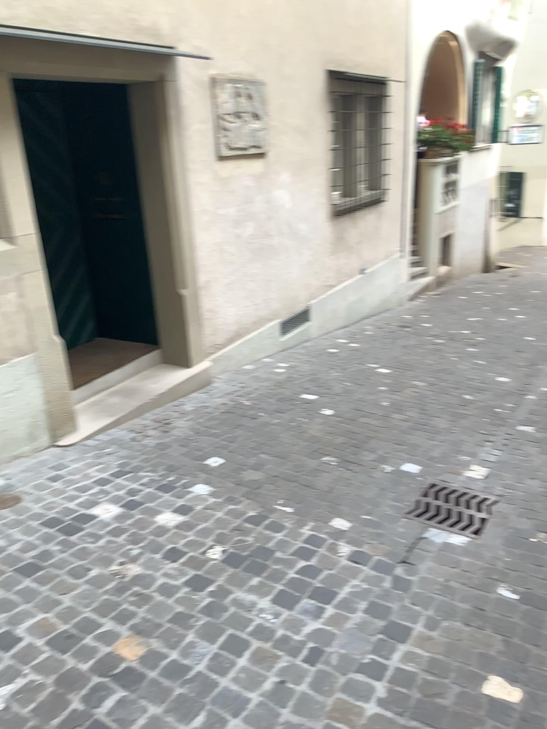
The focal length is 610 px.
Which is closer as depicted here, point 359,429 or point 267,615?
point 267,615

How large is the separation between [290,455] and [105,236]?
2.37 metres

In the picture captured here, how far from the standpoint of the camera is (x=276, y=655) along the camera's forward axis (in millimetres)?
2082

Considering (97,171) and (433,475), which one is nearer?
(433,475)

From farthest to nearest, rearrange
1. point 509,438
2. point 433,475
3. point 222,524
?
point 509,438 > point 433,475 > point 222,524

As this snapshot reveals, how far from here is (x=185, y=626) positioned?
2.19 m

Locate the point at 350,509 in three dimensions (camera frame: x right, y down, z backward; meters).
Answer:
(0.40, 0.79, -3.11)

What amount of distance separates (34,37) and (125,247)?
5.42 ft

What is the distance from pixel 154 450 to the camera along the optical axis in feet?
12.2

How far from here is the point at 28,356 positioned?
358 centimetres

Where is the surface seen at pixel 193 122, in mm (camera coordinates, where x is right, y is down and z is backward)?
(-617, -1838, -4754)

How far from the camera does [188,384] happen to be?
4934 millimetres

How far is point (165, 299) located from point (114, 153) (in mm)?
1138

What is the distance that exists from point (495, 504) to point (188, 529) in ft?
5.32

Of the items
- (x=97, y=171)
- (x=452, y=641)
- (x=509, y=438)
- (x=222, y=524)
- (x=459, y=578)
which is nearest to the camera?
(x=452, y=641)

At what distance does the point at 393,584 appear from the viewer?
2.51m

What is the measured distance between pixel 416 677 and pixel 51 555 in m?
1.56

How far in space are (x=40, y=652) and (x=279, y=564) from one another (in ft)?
3.28

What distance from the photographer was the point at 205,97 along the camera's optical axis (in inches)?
192

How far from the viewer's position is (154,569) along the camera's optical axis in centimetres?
253

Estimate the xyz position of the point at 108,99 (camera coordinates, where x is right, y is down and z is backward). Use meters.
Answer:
(-1.18, -1.84, -4.35)

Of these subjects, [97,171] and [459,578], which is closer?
[459,578]

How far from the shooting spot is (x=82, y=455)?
3615 millimetres
